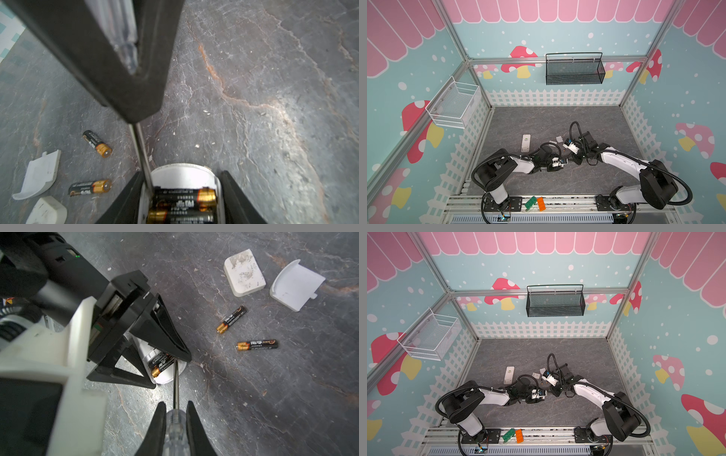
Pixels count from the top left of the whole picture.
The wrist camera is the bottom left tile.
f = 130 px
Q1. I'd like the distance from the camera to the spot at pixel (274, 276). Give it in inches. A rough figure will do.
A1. It's roughly 7 inches from the lens.

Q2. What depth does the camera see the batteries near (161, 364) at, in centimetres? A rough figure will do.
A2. Roughly 16 centimetres.

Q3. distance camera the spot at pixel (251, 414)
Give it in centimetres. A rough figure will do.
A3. About 15 centimetres from the camera.

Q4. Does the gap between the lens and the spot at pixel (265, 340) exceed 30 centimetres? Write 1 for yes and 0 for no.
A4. 0

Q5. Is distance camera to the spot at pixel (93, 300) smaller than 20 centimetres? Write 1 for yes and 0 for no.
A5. 1

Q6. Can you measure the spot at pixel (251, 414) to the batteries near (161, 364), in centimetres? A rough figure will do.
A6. About 12 centimetres.

